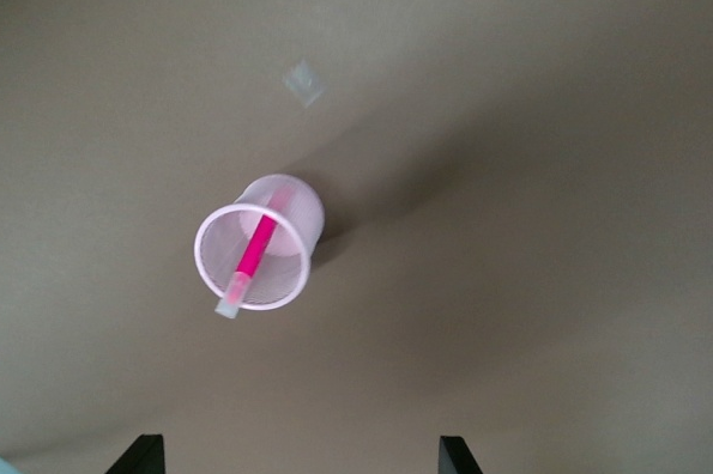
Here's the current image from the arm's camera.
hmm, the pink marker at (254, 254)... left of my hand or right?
Left
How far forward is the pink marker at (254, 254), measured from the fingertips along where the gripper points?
Roughly 0.180 meters
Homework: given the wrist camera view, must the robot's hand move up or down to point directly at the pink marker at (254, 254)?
Up
